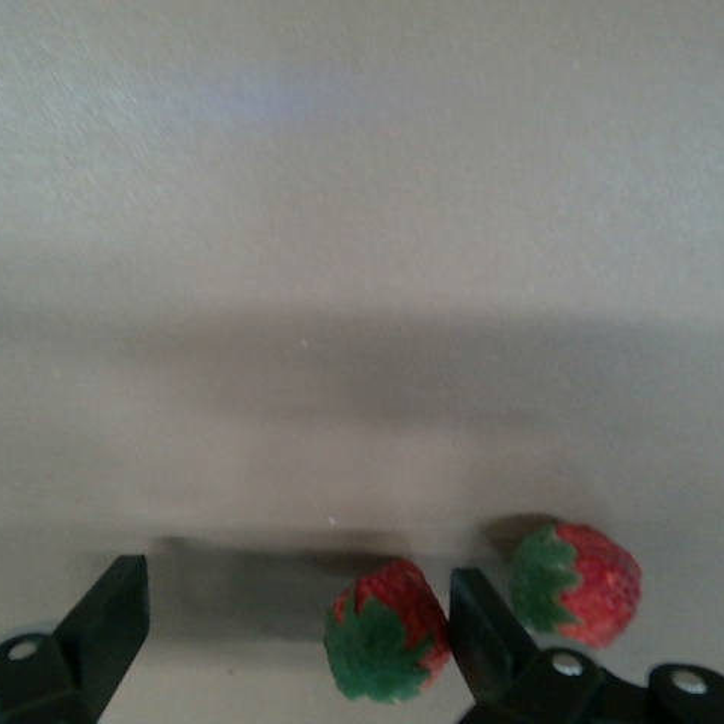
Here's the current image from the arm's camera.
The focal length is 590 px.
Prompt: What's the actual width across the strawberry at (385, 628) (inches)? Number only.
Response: 1.2

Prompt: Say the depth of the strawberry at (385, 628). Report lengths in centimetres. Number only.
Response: 14.0

